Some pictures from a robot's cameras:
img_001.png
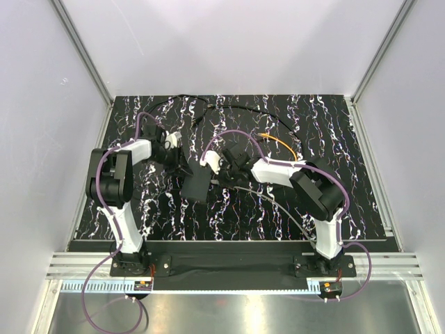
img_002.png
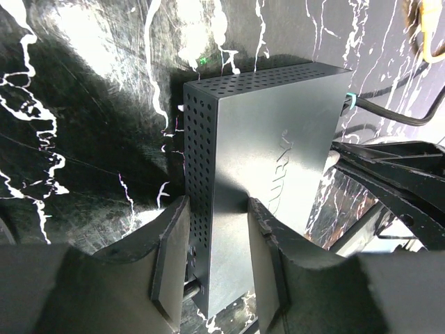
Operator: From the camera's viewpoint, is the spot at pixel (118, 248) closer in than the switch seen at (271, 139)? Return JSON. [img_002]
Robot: {"answer": true}
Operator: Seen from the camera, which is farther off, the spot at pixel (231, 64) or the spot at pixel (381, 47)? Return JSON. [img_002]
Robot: {"answer": "spot at pixel (381, 47)"}
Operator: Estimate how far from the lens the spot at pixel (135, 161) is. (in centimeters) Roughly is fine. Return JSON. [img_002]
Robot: {"answer_cm": 12}
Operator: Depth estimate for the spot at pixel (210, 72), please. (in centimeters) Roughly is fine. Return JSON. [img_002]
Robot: {"answer_cm": 12}
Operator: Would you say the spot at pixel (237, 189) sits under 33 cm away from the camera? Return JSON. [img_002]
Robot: {"answer": true}
